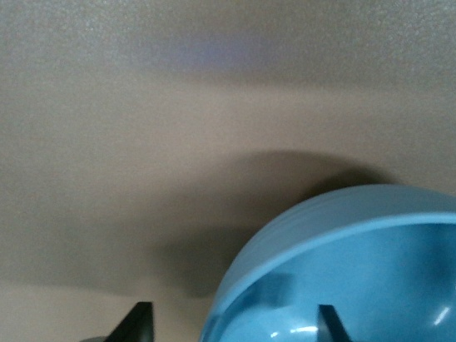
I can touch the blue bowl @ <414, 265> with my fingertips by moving 0.087 meters to the right, 0.033 meters up and 0.007 meters back.
